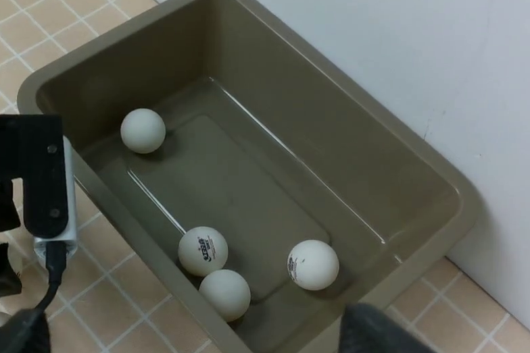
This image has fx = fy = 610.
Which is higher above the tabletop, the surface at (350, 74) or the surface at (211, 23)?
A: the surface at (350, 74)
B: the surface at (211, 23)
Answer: A
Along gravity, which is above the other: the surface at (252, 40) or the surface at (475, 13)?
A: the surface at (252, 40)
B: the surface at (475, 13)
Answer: B
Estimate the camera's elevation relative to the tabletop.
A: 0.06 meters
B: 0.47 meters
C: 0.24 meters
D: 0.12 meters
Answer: B
